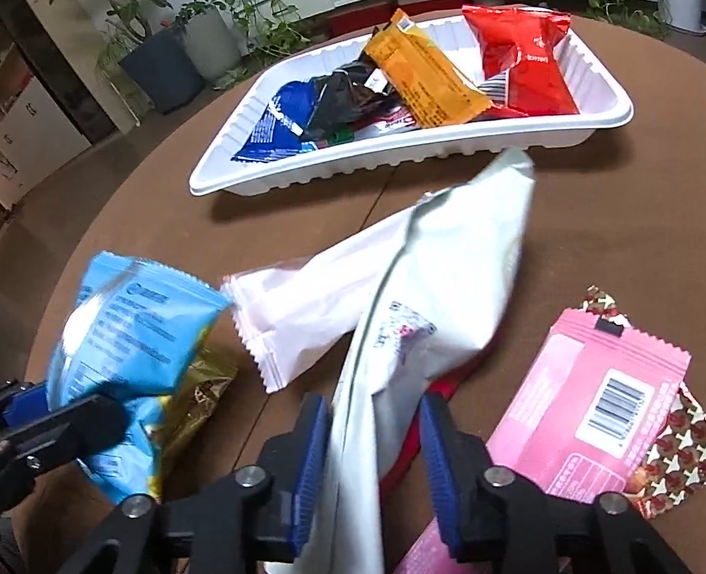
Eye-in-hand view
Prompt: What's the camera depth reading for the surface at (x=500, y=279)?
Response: 4.8 in

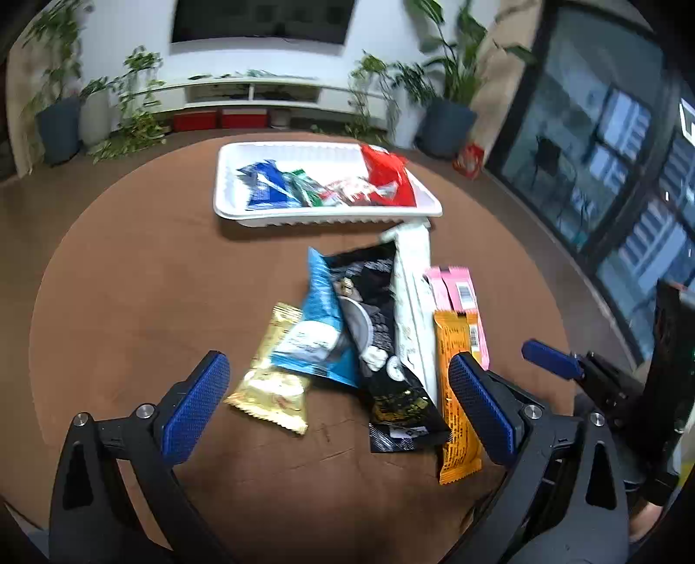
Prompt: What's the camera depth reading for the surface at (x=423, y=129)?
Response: 94.5 in

